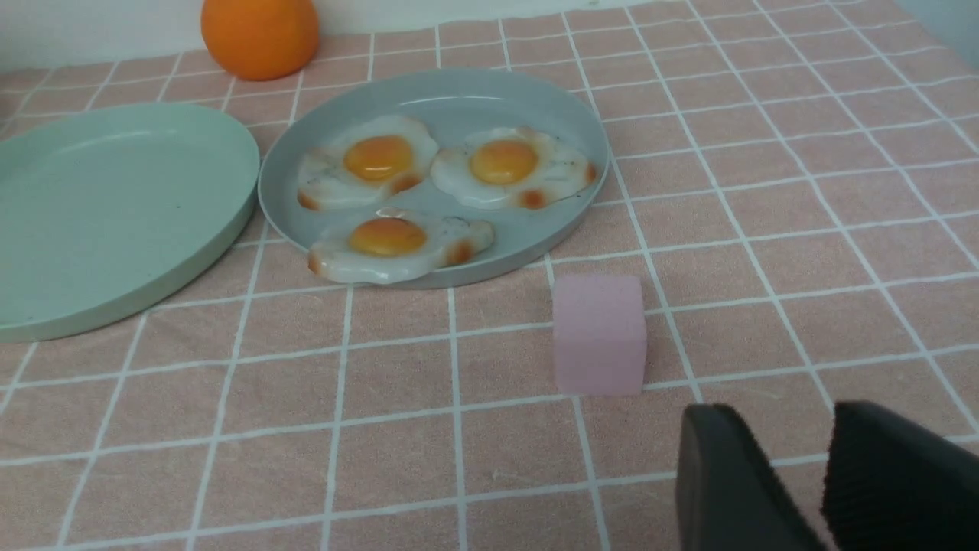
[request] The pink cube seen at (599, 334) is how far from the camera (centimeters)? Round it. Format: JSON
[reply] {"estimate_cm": 25}
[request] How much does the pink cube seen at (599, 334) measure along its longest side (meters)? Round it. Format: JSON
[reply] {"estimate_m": 0.05}
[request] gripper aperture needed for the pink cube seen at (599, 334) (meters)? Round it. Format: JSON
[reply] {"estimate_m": 0.03}
